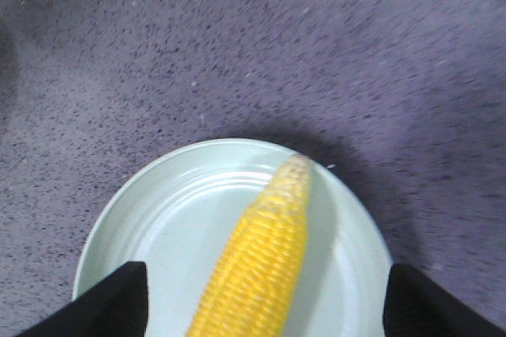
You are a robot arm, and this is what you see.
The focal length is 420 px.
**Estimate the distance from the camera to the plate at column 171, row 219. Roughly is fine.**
The depth of the plate at column 171, row 219 is 11 inches.

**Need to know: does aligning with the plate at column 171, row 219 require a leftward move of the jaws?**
yes

